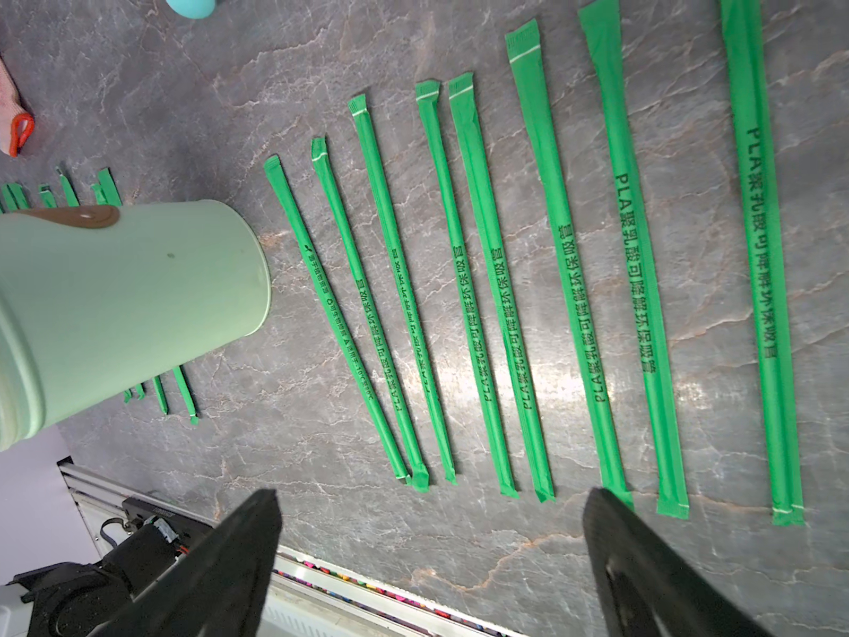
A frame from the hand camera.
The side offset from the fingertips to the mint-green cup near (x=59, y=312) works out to 6.9 inches left.
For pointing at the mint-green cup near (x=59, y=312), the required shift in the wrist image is up.
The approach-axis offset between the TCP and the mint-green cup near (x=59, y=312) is 3.3 inches.
